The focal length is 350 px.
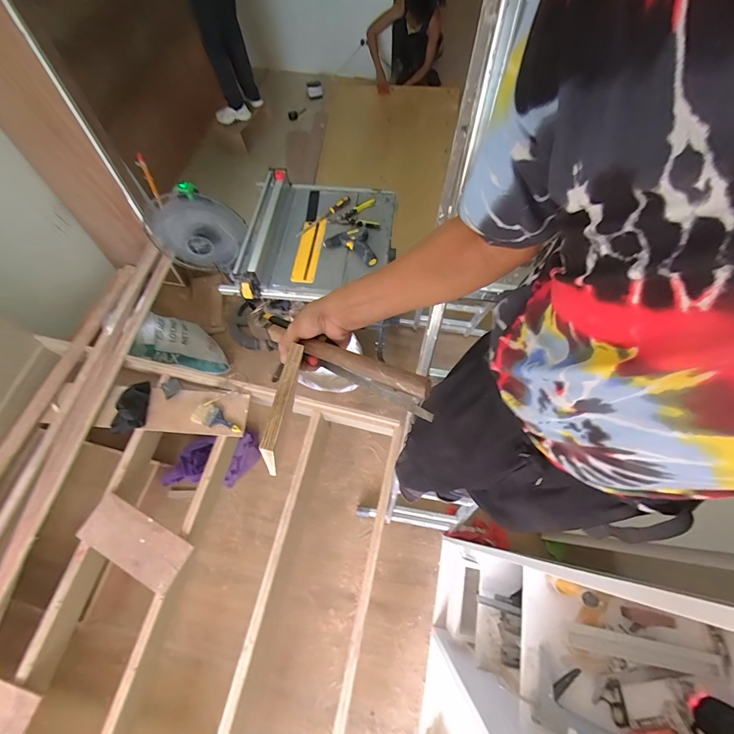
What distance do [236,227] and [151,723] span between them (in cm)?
201.2

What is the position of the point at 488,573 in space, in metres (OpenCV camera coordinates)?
(0.446, 0.757, 1.290)

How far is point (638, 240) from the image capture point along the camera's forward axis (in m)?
0.19

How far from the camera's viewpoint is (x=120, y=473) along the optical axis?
4.971ft

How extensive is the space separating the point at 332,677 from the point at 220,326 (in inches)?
72.18

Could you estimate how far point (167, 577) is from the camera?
1316 millimetres

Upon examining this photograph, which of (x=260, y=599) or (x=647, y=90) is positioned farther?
(x=260, y=599)

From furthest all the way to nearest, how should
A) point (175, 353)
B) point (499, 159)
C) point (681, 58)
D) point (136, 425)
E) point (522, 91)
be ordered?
point (175, 353) → point (136, 425) → point (499, 159) → point (522, 91) → point (681, 58)

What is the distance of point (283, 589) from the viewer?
1.59 metres

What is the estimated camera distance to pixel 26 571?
146.4 cm

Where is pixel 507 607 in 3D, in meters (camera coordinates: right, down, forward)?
(0.487, 0.835, 1.222)

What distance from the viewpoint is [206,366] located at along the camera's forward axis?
1967 mm

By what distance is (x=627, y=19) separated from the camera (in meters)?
0.16

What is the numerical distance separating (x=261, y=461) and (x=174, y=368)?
63.6 centimetres

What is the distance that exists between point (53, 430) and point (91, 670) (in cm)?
96.8

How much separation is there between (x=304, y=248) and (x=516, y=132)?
128.6 centimetres

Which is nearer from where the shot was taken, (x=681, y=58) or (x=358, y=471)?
(x=681, y=58)

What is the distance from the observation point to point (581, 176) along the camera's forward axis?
202mm

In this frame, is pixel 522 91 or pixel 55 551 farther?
pixel 55 551

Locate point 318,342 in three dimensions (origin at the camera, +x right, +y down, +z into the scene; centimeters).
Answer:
(-6.8, -3.4, 49.3)

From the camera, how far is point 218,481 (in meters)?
1.80

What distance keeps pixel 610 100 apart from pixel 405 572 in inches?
73.83

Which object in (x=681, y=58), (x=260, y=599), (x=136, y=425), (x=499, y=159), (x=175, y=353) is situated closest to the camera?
(x=681, y=58)
